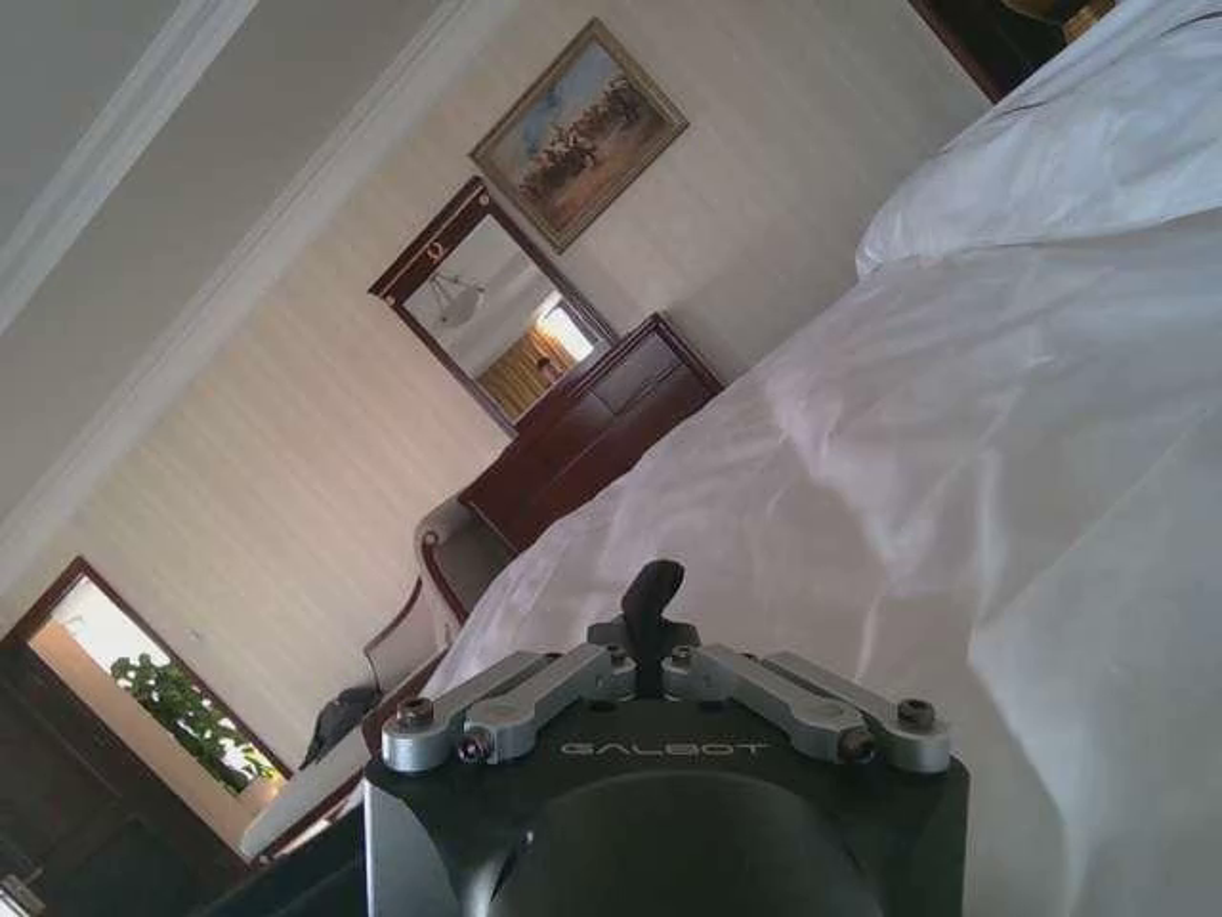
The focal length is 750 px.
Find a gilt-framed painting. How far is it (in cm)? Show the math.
Pixel: (583, 132)
Endpoints: (512, 200), (642, 70)
Size in pixels = sqrt((642 - 512)**2 + (200 - 70)**2) = 184 px
Physical size ~ 79.3 cm
Depth = focal length * physical size / size in pixels = 750 * 79.3 / 184 = 323.2 cm
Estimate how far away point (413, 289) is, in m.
3.54
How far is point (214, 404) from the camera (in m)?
3.86
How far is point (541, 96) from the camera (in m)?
3.32
